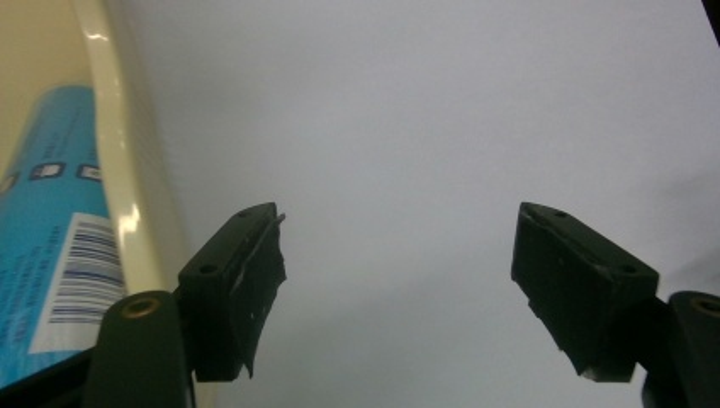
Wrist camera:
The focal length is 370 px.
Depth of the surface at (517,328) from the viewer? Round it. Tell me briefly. The surface at (517,328) sits 0.32 meters from the camera.
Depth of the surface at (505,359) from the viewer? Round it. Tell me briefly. The surface at (505,359) sits 0.32 meters from the camera.
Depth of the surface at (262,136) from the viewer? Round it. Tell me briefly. The surface at (262,136) sits 0.29 meters from the camera.
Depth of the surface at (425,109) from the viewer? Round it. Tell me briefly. The surface at (425,109) sits 0.33 meters from the camera.
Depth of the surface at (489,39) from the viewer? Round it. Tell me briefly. The surface at (489,39) sits 0.36 meters from the camera.
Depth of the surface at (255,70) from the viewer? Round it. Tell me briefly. The surface at (255,70) sits 0.30 meters from the camera.
